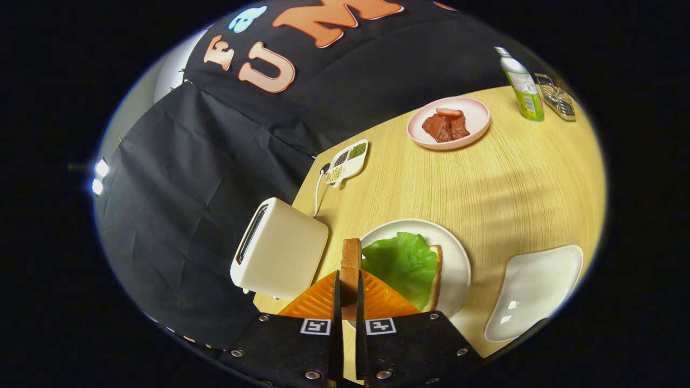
Depth estimate for the spot at x=228, y=220, please. No need to be exact.
31in.
Given 4in, is the spot at x=490, y=165 nearer the camera than that?
No.
Find the real distance, not the image one, between the spot at x=271, y=147 and the spot at x=490, y=165. No need to be exact.
41in.
Range to the spot at x=249, y=143? No need to be exact.
34in.
